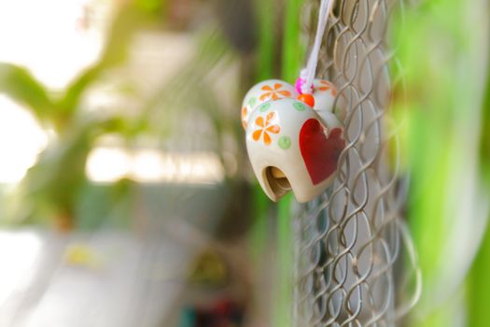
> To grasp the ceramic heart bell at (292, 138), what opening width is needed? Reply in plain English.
The ceramic heart bell at (292, 138): about 42 millimetres.
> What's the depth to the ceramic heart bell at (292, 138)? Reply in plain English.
It's roughly 307 millimetres from the lens.
